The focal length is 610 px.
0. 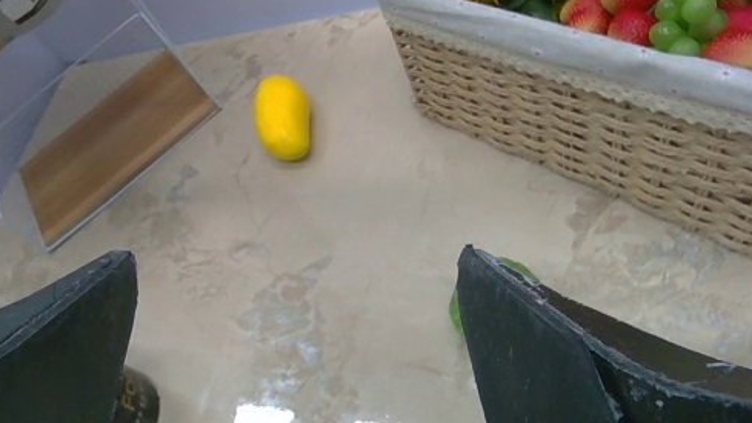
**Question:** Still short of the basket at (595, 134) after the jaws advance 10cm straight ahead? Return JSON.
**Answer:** {"answer": true}

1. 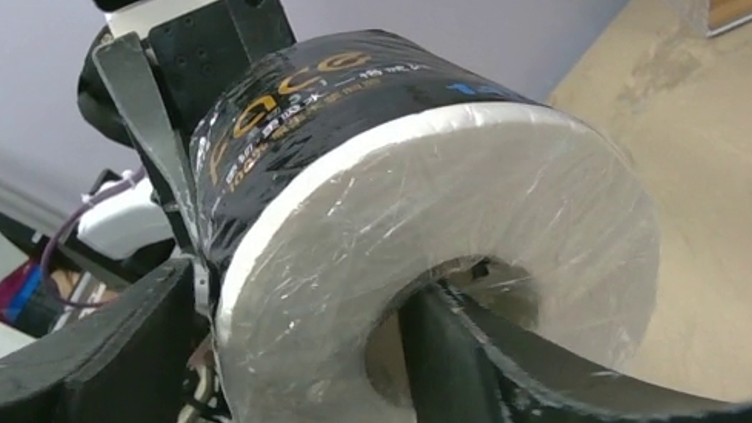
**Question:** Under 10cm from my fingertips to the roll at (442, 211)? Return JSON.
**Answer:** {"answer": true}

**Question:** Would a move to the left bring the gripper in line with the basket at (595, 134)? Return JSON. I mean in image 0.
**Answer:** {"answer": false}

